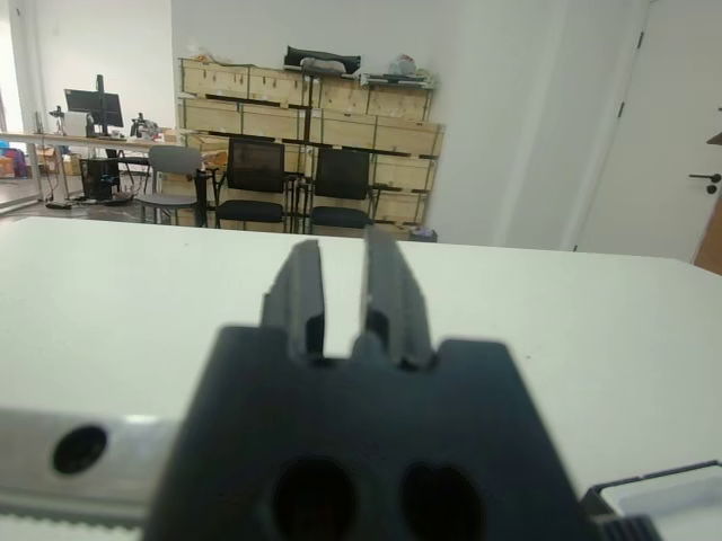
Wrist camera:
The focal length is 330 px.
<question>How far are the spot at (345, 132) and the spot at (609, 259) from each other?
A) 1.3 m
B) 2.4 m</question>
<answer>B</answer>
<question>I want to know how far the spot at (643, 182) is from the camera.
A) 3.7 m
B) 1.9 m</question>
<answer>B</answer>
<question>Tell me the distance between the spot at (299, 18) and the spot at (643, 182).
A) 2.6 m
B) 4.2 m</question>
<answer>A</answer>
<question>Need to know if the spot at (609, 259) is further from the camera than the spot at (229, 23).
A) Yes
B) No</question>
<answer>B</answer>
